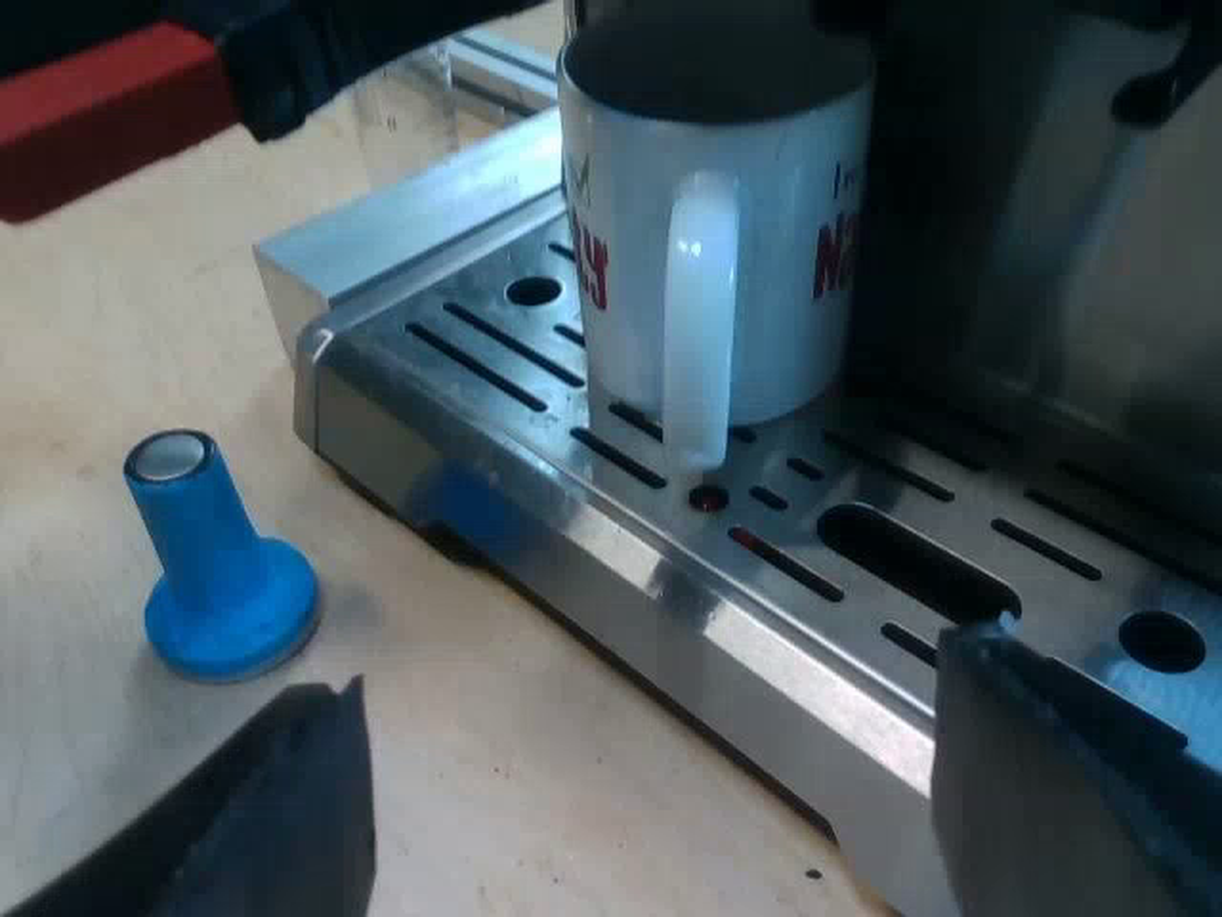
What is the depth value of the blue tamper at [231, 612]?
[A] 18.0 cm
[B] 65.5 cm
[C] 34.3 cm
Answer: [C]
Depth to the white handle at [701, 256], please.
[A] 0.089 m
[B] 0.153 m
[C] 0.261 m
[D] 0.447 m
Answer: [C]
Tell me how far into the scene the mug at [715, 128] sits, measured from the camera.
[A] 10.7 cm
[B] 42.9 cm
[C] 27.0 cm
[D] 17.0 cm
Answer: [C]
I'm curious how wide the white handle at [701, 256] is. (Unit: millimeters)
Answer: 16 mm
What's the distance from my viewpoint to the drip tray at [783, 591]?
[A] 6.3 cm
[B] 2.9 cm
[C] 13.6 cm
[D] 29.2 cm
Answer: [D]
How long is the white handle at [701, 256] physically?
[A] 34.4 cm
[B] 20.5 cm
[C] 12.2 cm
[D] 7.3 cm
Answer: [D]
